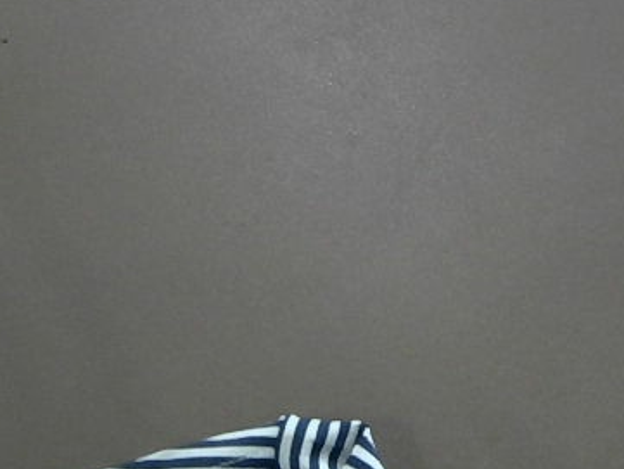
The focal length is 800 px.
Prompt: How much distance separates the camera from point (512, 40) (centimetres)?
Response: 28.0

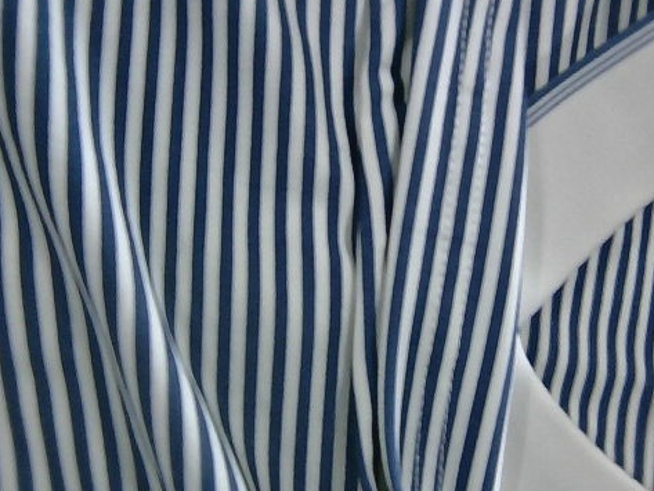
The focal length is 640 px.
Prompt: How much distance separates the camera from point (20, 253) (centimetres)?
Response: 13.7

